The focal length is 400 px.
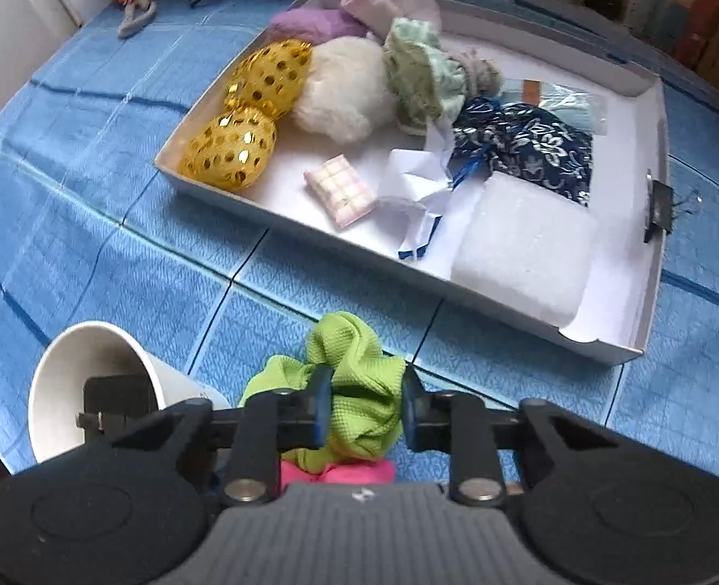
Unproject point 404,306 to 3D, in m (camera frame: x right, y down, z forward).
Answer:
(0.023, 0.007, 0.210)

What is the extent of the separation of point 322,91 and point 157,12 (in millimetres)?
349

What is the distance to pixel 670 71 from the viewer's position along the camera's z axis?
256 mm

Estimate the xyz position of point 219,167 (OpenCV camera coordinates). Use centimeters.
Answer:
(-7.7, -6.8, 20.4)

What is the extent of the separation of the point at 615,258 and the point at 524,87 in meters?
0.136

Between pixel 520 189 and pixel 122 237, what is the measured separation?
0.823ft

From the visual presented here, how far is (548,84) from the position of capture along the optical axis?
0.239 meters

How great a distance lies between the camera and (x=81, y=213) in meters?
0.258

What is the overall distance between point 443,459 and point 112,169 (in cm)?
31.5

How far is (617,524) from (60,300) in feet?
1.069

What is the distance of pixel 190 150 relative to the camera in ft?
0.748

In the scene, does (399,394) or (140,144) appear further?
(140,144)

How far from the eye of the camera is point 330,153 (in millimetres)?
244

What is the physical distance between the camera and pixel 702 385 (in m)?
0.170

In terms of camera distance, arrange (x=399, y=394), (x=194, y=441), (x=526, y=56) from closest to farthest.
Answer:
(x=194, y=441), (x=399, y=394), (x=526, y=56)

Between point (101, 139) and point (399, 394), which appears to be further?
point (101, 139)

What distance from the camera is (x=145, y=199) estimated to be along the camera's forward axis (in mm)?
256

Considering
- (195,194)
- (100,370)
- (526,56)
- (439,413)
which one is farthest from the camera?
(526,56)

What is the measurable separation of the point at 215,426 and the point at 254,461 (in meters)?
0.023

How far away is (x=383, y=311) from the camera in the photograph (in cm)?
21.0

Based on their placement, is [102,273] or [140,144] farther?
[140,144]

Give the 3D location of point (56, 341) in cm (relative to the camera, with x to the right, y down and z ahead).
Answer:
(-12.5, 2.2, 13.1)

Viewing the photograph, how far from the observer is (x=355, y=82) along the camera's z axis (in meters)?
0.223
